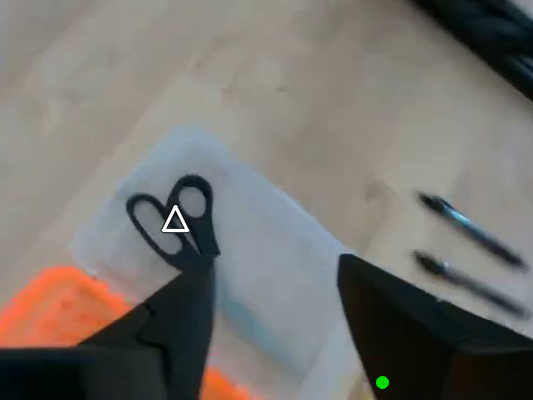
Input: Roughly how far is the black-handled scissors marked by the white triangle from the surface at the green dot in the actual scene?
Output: 0.239 m
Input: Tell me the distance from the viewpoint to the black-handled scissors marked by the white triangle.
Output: 0.296 m
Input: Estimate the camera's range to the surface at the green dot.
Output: 0.081 m
